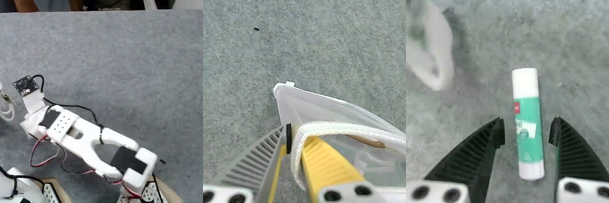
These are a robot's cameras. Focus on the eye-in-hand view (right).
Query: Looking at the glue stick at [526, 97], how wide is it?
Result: 2.0 centimeters
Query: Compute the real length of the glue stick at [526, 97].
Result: 8.5 centimeters
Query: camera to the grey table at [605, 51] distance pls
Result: 14.8 centimeters
